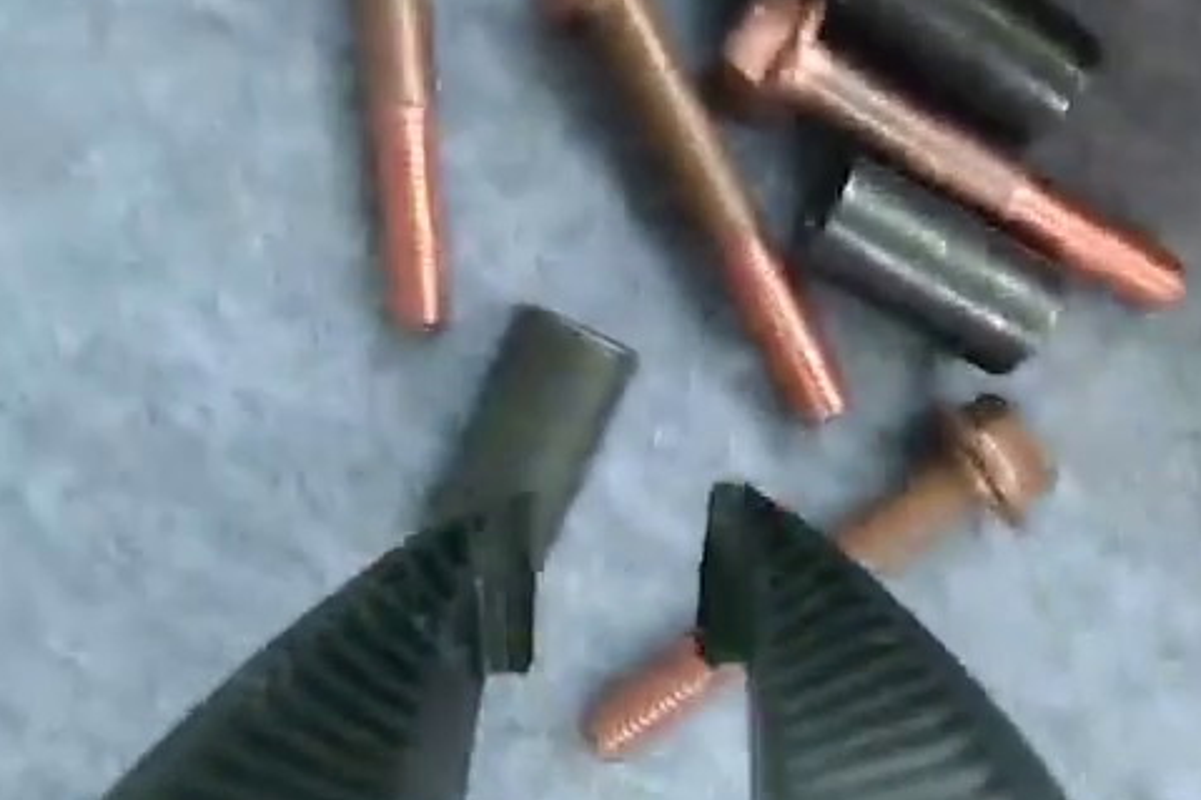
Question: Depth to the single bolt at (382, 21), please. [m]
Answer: It's 0.149 metres away.

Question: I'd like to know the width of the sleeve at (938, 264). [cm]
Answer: Looks like 1.6 centimetres.

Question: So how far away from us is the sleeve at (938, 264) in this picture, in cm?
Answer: It's roughly 15.1 centimetres from the lens.

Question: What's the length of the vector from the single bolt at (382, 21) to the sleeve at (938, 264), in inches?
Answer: The distance is about 3.2 inches.

